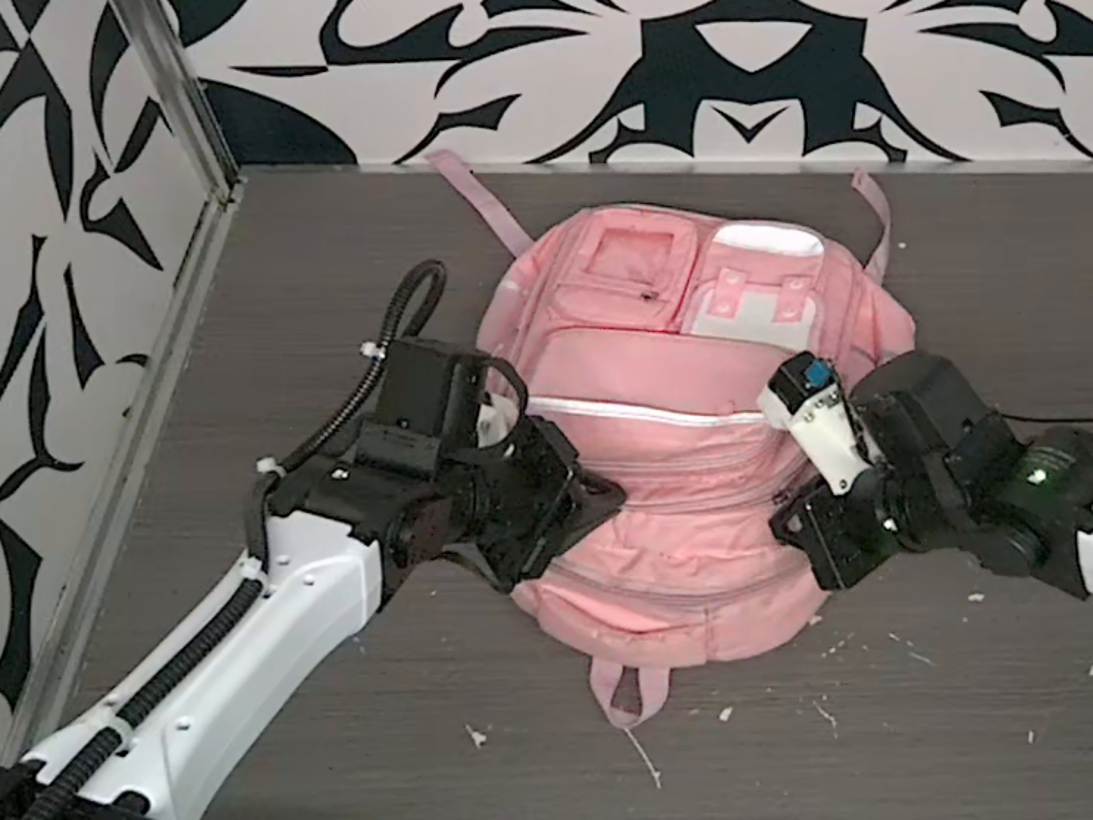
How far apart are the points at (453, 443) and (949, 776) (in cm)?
46.5
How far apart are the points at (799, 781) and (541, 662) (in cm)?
22.0
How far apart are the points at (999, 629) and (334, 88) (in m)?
0.86
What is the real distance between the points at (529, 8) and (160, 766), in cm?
82.9
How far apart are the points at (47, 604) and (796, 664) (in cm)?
64.8
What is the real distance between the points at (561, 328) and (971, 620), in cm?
42.3
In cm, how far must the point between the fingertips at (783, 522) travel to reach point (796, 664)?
14.4
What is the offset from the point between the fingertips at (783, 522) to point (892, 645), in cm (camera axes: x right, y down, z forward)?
9.4, 11.6, 7.6
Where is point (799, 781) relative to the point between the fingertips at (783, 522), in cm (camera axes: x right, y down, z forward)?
1.3, 19.5, 0.8
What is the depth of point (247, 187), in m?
1.25
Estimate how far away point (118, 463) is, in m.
1.07
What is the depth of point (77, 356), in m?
1.01
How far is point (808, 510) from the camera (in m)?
0.72
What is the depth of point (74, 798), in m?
0.43
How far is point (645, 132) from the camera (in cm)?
126.0
